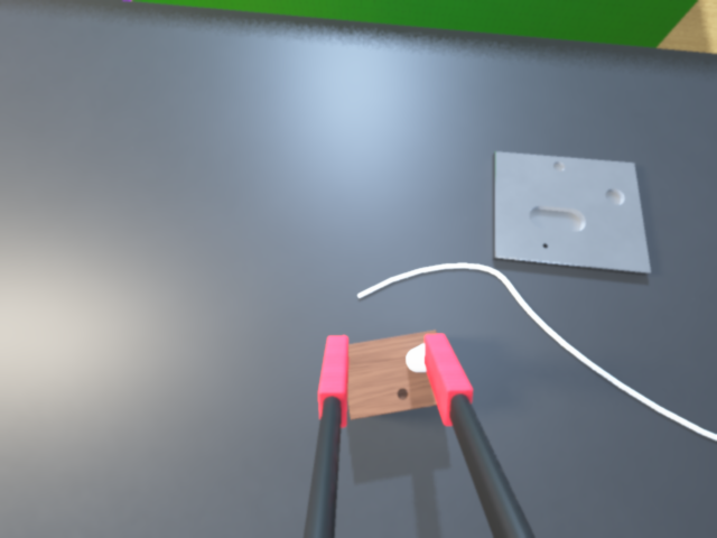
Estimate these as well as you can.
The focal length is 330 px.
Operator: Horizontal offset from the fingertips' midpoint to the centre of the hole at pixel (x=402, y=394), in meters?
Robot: 0.03
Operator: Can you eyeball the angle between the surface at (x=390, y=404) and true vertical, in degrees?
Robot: 90
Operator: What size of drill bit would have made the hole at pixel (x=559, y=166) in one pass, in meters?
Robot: 0.01
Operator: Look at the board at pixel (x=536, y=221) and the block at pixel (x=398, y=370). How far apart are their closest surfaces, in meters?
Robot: 0.09
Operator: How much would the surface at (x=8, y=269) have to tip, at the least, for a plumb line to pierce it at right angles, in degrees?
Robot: 0
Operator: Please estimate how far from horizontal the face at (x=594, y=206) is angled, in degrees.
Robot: 0
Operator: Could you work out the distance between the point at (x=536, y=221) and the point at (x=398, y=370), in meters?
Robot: 0.20
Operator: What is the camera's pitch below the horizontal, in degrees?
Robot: 72
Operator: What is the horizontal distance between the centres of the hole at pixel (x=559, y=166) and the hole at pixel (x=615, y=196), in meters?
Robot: 0.06
